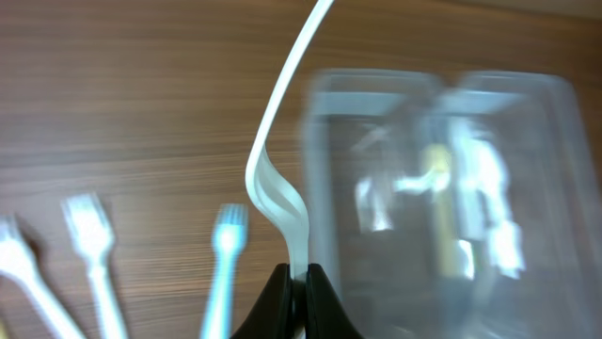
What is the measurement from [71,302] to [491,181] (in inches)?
19.06

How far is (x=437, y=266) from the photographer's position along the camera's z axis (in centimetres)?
36.1

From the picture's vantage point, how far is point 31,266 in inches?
10.83

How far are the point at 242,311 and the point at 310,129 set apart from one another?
0.691ft

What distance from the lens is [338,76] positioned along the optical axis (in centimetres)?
27.3

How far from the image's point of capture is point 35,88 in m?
0.309

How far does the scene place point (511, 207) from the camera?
39.8 cm

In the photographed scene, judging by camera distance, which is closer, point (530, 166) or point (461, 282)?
point (461, 282)

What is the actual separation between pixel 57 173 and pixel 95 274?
106 mm

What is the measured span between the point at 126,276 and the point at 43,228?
89 millimetres

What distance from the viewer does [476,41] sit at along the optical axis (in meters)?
0.441

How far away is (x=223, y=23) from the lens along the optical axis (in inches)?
14.38

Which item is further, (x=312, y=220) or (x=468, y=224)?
(x=468, y=224)

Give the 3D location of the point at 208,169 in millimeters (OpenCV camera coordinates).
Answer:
(-100, -1, 329)

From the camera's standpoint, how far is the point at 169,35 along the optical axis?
34.9 centimetres

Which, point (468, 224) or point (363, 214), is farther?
point (468, 224)

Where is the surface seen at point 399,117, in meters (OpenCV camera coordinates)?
(0.123, -0.067, 0.384)
